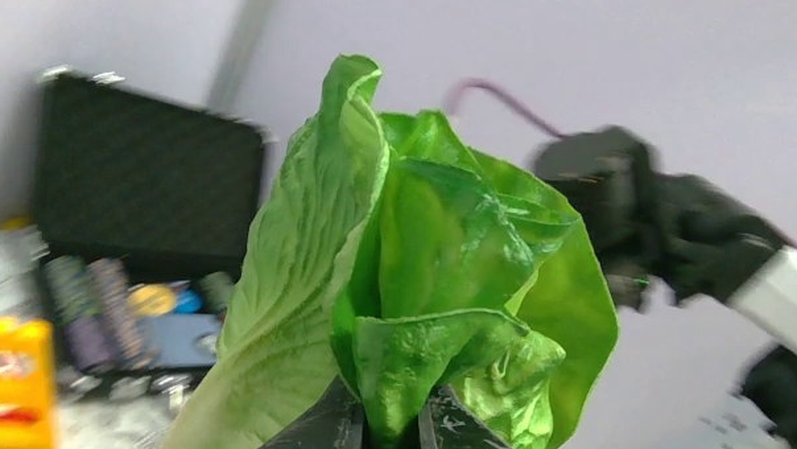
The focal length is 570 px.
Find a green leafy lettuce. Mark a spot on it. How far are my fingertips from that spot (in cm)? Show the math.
Where the fingertips would meet: pixel (391, 370), depth ≈ 14.9 cm
Green leafy lettuce: pixel (422, 283), depth ≈ 11.2 cm
Ahead = object depth - fingertip depth = 11.2 - 14.9 = -3.7 cm
Right of the fingertips ≈ 0.7 cm
Down from the fingertips ≈ -2.2 cm
Total distance = sqrt(ahead^2 + right^2 + down^2) = sqrt((-3.7)^2 + 0.7^2 + (-2.2)^2) = 4.4 cm
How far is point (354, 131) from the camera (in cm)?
12.3
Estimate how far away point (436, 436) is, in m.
0.091
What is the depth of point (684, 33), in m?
0.693
